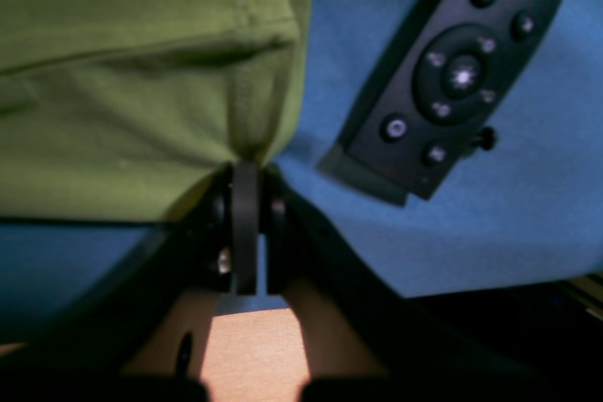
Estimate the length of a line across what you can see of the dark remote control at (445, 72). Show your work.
Physical span: about 4.1 cm
Endpoints: (394, 39), (496, 105)
Span in the image = sqrt((496 - 394)^2 + (105 - 39)^2) = 121 px
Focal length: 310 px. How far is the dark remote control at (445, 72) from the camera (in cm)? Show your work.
Depth = focal length * physical span / span in the image = 310 * 4.1 / 121 = 10.5 cm
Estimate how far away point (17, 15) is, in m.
0.09
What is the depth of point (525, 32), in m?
0.10
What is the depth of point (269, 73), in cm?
10.0
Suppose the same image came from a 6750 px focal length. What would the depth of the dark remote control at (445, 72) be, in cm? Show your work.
Depth = focal length * physical span / span in the image = 6750 * 4.1 / 121 = 228.7 cm
